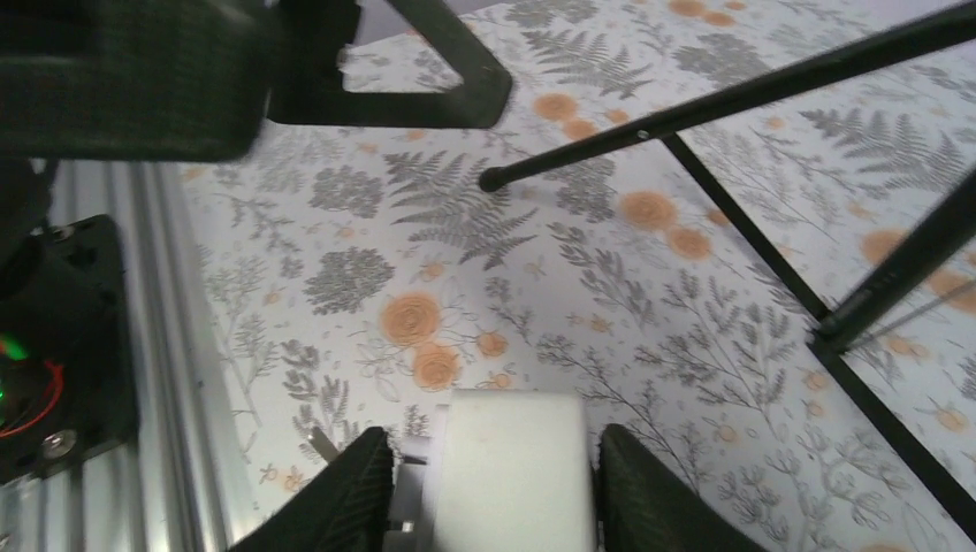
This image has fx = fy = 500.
what's the side-to-side gap from the fingers to the black tripod music stand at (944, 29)
(in m)
Answer: right: 0.144 m
Up-down offset from the TCP line to the black tripod music stand, per the wrist camera, in m?
Answer: up: 0.077 m
I need the approach-axis distance from the fingertips to the black tripod music stand. (in m)
Answer: 0.113 m
